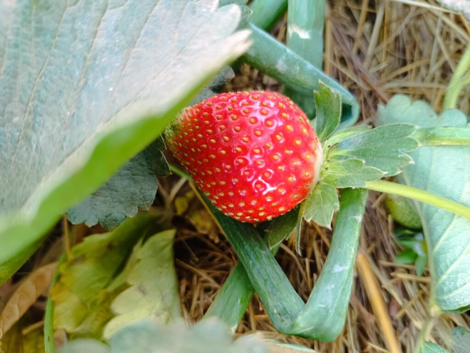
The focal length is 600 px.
the red strawberry width estimate:
0.032 m
camera depth of the strawberry leaf at [96, 277]:
0.178 m
sensor-to-red strawberry distance:
0.146 m
